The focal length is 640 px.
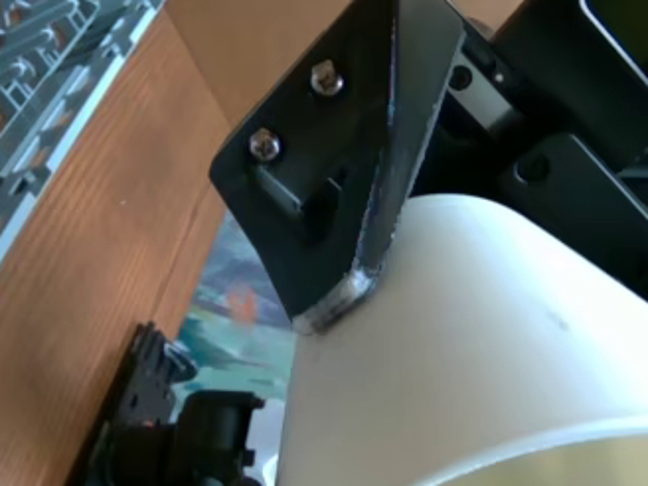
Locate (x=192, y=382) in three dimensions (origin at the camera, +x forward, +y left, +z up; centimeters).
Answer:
(73.5, 15.4, -16.3)

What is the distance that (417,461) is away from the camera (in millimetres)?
60

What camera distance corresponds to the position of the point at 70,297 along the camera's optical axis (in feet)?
1.881

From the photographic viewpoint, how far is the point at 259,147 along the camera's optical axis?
5.49 inches

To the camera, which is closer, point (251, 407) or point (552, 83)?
point (552, 83)

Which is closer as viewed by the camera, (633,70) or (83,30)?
(633,70)

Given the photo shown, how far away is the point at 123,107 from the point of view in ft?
2.332

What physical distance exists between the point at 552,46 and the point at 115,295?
0.548 meters

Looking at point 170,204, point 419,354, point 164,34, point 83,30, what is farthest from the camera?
point 164,34

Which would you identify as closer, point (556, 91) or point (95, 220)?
point (556, 91)

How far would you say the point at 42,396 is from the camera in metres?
0.519

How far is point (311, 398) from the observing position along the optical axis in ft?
0.276

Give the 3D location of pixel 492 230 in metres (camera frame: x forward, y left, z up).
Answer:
(0.099, -0.025, 0.002)

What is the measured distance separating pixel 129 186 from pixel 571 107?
1.943ft

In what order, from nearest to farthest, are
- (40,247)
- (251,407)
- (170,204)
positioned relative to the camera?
(251,407)
(40,247)
(170,204)

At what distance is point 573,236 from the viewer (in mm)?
169

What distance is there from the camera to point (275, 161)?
0.442 feet

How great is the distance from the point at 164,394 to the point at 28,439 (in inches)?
6.30

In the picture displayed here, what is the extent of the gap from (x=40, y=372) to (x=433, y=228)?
50.3 centimetres

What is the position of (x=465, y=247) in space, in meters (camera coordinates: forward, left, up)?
(0.094, -0.020, -0.001)

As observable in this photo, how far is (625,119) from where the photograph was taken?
0.542 feet

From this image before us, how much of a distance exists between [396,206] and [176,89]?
0.774 m

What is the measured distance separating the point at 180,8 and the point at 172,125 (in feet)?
0.527
